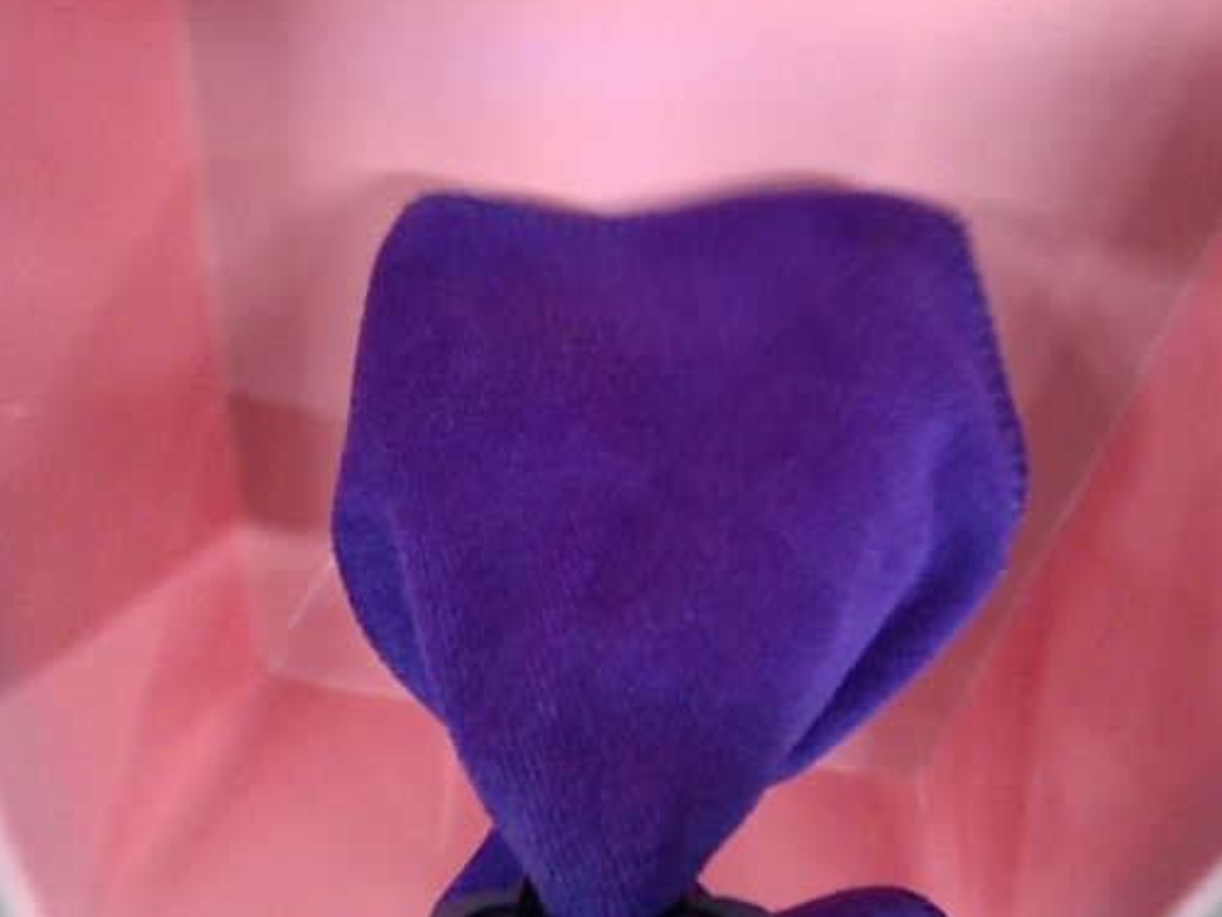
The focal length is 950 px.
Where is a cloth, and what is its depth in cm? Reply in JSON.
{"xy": [683, 480], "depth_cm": 16.7}
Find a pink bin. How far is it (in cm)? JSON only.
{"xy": [167, 133], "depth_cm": 18.9}
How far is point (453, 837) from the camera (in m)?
0.276
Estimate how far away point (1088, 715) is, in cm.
22.0
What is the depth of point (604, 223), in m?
0.205
